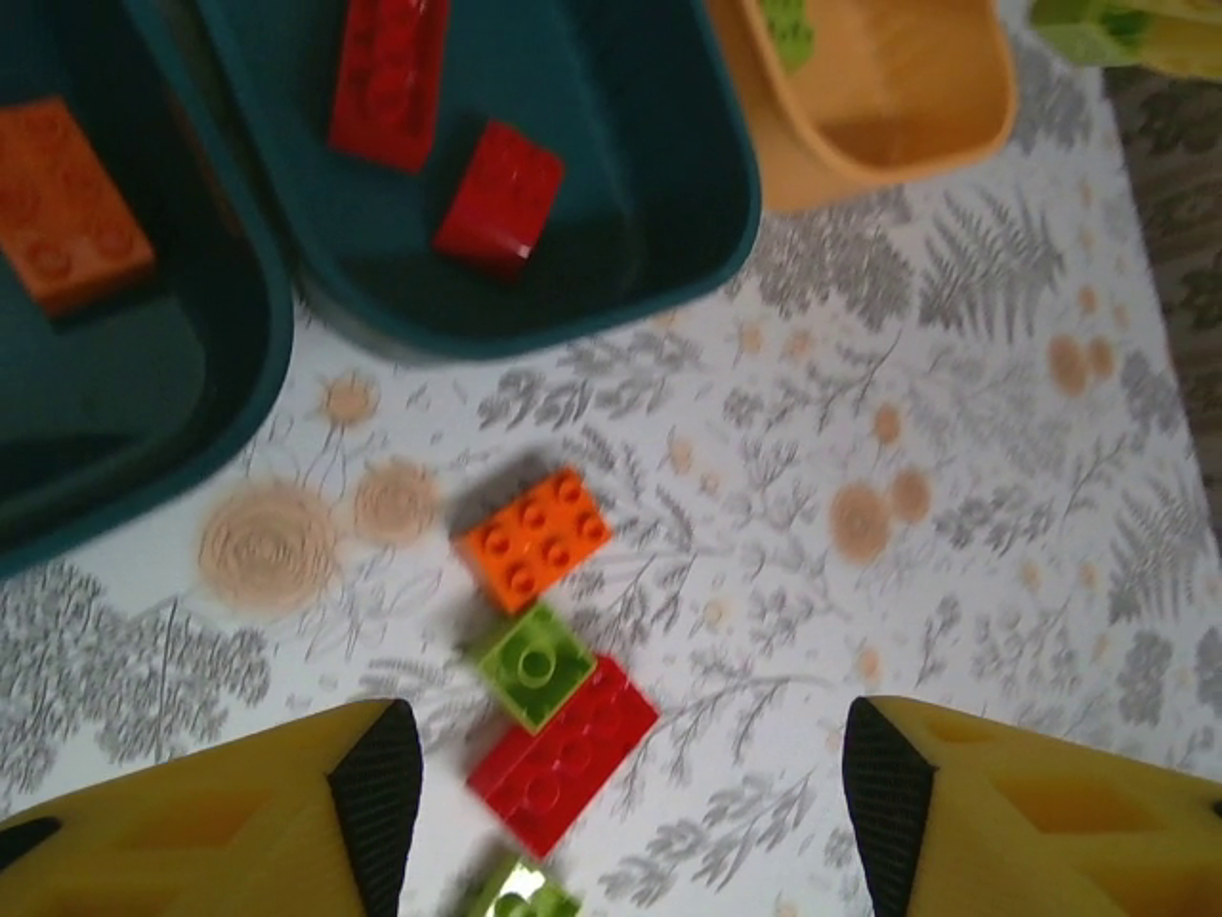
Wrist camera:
Query: The gripper's maximum opening is 10 millimeters. Is the orange lego near (548,530) too wide to go between the fingers? Write 1 for yes and 0 for no.
Result: 1
Query: Direction check: does moving the glossy long lime green brick near (531,660) to the green lego near (1093,33) mean going left or right in the image?
Result: right
Query: Toward the green lego near (1093,33): must the orange lego near (548,530) shift left or right in the frame?
Result: right
Query: With respect to the image's vertical axis, is the green lego near (1093,33) displaced down or up from the orange lego near (548,530)?
Result: up
Query: Judging by the image, which way, down or up, should the green lego near (1093,33) go to reach the glossy long lime green brick near (531,660)?
Result: down
